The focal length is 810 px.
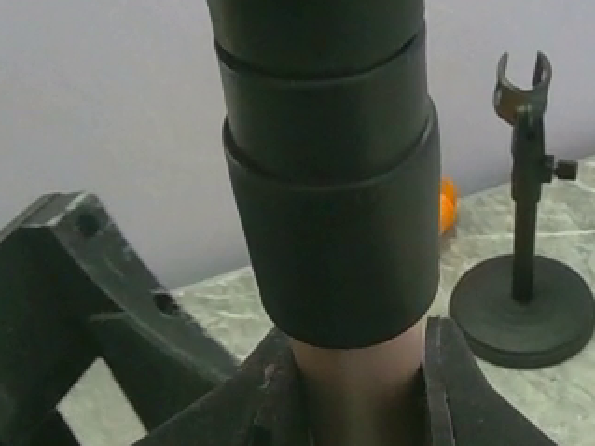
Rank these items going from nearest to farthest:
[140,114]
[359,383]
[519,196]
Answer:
[359,383], [519,196], [140,114]

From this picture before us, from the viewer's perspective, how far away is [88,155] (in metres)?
0.67

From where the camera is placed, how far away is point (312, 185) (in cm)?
8.6

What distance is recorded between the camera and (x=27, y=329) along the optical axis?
0.23 m

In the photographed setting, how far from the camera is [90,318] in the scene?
9.64 inches

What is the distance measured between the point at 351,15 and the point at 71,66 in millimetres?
580

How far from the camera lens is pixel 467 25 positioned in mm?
692

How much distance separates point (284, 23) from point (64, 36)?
22.39 inches

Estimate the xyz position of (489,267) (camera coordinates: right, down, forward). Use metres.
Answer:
(0.158, 0.037, 0.649)

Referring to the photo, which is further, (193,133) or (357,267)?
(193,133)

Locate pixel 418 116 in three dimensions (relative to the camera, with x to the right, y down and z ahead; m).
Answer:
(0.013, -0.011, 0.085)

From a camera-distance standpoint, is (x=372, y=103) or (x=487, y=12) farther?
(x=487, y=12)

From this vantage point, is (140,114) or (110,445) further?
(140,114)

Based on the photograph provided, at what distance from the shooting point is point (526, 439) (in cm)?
8.3

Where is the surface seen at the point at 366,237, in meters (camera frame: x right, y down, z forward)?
(0.008, 0.002, 0.090)

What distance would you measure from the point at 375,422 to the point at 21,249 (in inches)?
6.02

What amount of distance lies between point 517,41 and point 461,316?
26.8 centimetres

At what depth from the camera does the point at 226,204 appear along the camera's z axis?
72.7 centimetres

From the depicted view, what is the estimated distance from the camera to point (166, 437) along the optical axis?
0.287ft

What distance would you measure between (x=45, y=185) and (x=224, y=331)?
182 millimetres

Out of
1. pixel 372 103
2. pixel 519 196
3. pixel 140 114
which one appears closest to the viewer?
pixel 372 103

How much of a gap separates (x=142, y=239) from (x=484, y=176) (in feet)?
1.09

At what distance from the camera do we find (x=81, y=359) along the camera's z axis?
0.25 metres
